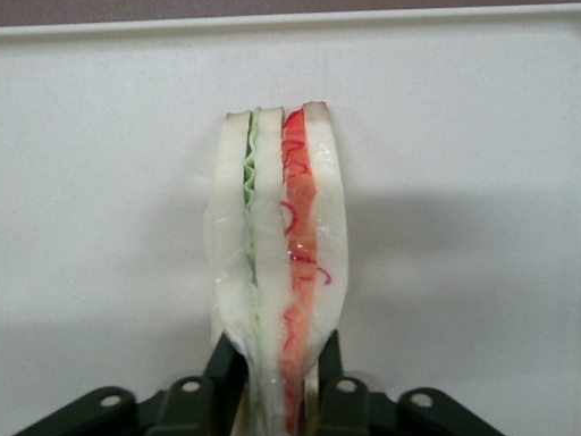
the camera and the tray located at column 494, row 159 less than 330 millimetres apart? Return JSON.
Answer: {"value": true}
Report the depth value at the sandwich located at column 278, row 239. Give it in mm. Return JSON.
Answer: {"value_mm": 148}
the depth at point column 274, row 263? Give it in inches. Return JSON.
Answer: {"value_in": 5.7}
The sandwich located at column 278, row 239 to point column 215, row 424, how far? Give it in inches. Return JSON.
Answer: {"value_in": 2.3}
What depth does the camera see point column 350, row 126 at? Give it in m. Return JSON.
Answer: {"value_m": 0.205}
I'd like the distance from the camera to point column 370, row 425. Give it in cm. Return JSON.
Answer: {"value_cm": 10.5}
